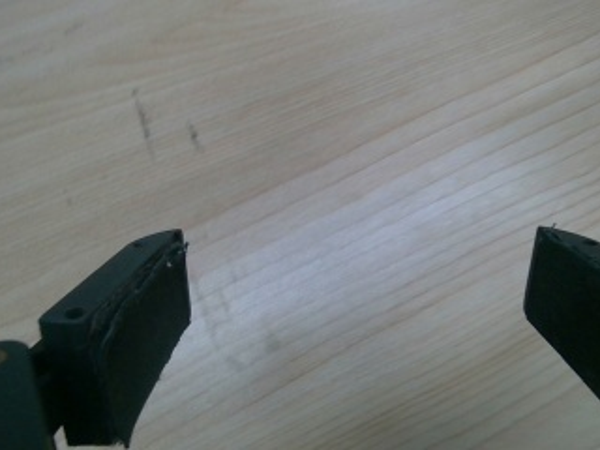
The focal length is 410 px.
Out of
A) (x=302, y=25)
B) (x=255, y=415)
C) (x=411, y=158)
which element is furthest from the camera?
(x=302, y=25)

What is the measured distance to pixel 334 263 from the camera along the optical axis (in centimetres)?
16.6

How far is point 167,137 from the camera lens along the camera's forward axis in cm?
19.4

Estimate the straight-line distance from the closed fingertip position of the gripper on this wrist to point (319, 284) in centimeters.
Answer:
5.4

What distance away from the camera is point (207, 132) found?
0.192m

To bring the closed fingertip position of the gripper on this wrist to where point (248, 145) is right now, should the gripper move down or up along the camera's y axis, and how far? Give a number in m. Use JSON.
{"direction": "up", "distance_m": 0.044}

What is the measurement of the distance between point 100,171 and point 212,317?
89 mm

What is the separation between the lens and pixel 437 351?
15.1 cm

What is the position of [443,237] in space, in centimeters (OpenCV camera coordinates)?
(5.9, 0.5, 16.4)

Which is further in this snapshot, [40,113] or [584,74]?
[40,113]

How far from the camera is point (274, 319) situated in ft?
0.529

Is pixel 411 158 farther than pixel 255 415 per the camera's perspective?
Yes

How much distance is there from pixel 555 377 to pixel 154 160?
18.7 cm

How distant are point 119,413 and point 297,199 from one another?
12.0 centimetres

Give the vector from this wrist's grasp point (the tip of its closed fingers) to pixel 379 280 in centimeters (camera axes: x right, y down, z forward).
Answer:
(1.8, 1.5, 4.8)

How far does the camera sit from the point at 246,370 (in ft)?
0.514

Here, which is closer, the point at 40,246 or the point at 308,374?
the point at 308,374

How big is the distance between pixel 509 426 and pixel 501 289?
1.92 inches

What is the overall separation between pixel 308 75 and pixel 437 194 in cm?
8.4

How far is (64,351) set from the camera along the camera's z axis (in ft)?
0.203

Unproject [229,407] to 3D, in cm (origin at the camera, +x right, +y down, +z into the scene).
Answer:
(-2.6, 6.9, 15.3)

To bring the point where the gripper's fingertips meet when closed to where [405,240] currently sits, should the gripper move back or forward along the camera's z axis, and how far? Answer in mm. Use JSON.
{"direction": "forward", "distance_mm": 52}

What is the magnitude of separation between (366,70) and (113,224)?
13.6 cm

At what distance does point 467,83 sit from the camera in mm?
185

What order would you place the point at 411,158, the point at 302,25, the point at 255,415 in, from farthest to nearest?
the point at 302,25 → the point at 411,158 → the point at 255,415

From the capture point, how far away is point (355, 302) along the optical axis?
0.524 feet

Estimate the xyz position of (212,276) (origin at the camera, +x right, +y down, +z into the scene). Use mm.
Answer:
(-36, 21, 170)
